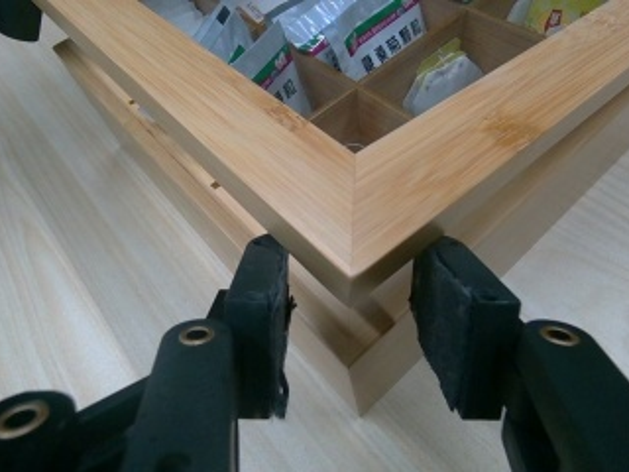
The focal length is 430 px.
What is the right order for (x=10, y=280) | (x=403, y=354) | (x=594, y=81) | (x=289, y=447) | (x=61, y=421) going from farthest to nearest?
(x=10, y=280) → (x=289, y=447) → (x=403, y=354) → (x=594, y=81) → (x=61, y=421)

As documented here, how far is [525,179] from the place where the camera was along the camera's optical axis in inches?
4.88

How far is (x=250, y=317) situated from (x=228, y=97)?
0.061 metres

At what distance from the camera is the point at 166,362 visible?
0.062 meters

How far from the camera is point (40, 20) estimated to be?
7.82 inches

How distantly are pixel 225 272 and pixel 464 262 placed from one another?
15.8 cm

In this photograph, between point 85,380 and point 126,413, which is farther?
point 85,380

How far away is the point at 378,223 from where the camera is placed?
8.2 cm

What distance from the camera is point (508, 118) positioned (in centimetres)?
9.6

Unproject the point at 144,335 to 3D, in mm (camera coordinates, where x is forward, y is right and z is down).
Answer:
(208, -83, 48)

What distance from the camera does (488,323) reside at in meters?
0.071

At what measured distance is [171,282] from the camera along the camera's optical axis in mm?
222

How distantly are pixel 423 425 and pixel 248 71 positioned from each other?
161 mm

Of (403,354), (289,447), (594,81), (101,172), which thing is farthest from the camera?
(101,172)

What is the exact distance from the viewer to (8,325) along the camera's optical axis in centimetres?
22.2

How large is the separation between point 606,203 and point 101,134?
31.0cm

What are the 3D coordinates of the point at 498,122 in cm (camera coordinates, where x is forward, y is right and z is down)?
(9.6, 4.1, -2.5)

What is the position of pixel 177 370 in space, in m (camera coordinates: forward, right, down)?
(0.061, -0.019, 0.019)

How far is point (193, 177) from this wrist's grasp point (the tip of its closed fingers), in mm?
75

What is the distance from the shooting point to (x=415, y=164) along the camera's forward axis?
8.9 cm

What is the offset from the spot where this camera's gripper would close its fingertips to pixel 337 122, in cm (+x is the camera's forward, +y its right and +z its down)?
(6.0, 0.1, -5.2)

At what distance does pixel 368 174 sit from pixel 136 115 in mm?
133

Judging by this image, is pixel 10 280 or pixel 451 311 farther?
pixel 10 280

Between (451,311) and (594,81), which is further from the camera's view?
(594,81)

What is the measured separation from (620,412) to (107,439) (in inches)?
2.73

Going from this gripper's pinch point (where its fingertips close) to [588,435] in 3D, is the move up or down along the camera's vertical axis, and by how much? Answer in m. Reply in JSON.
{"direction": "down", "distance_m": 0.017}

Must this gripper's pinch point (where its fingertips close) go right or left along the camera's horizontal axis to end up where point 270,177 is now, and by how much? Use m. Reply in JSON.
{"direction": "left", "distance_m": 0.018}
